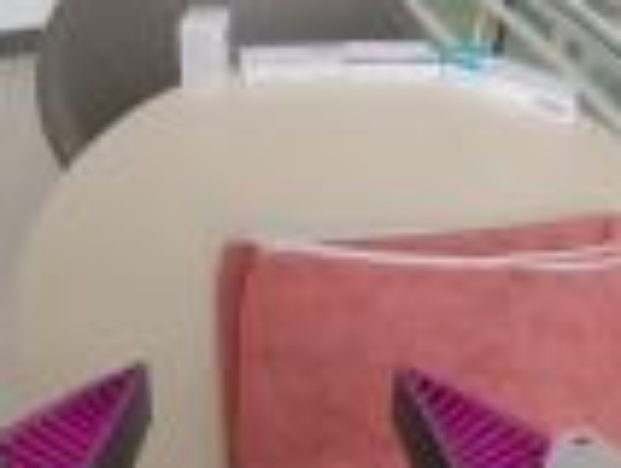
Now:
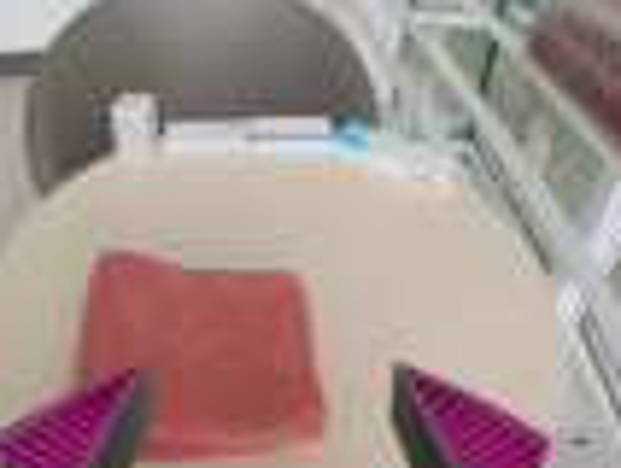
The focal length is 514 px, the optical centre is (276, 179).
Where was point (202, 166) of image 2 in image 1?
[293, 94]
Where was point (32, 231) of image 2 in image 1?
[78, 182]
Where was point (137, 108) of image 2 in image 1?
[210, 23]
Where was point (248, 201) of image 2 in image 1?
[365, 131]
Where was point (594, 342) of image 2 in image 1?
out of view
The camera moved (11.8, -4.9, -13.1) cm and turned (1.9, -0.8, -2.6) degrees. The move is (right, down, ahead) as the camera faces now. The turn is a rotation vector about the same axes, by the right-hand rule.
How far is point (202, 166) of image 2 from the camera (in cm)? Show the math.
Match in image 1: (293, 94)
Lens distortion: small
Without the rotation = (293, 94) rotated by (-1.9, 0.8, 2.6) degrees = (304, 112)
Shift in x = 304 − 202 = 102 px
Pixels from centre = 304 − 276 = 28 px
Depth = (focal length × move right − pixels from centre × move ahead) / shift = (514 × 11.8 − 28 × (-13.1)) / 102 = (6065.2 − (-366.8)) / 102 = 6432 / 102 = 63.1 cm
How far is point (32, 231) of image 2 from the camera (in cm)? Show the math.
Match in image 1: (78, 182)
Lens distortion: too large to triangulate
Estimated depth ≈ 52.7 cm
